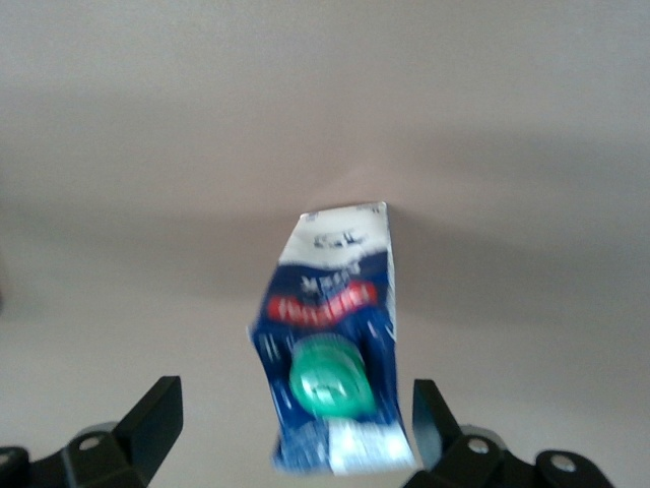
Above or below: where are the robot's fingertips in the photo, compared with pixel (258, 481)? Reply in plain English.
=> In the photo, the robot's fingertips are above pixel (258, 481).
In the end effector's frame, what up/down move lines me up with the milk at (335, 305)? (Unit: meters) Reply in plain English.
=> The TCP, moving up or down in the gripper frame to center on the milk at (335, 305), needs to go 0.022 meters up.
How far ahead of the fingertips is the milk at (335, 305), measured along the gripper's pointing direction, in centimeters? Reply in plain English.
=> The along-axis distance from the fingertips to the milk at (335, 305) works out to 5.0 centimeters.
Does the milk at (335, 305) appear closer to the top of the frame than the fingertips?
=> Yes.
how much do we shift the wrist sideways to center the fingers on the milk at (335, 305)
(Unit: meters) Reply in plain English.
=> The side offset from the fingertips to the milk at (335, 305) works out to 0.016 meters right.
